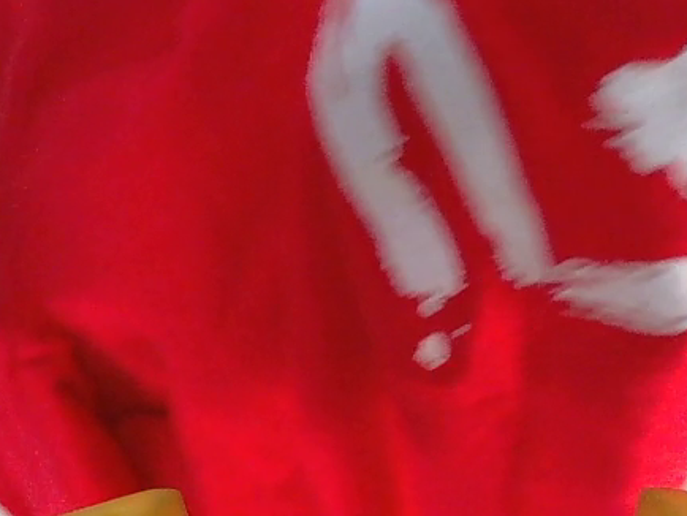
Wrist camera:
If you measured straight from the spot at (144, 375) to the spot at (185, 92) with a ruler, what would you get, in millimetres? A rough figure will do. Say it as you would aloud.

seventy-four millimetres

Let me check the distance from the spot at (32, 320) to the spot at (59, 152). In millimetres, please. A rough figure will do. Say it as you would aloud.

forty-five millimetres

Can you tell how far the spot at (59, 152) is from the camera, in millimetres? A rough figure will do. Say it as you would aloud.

one hundred sixty-eight millimetres

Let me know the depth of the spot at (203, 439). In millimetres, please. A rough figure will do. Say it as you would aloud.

one hundred sixty-three millimetres

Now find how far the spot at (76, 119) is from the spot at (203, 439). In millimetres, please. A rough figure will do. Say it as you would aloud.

eighty-eight millimetres

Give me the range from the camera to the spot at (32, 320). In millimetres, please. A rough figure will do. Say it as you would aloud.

one hundred seventy-four millimetres

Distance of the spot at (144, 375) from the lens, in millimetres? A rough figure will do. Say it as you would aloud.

one hundred sixty-nine millimetres

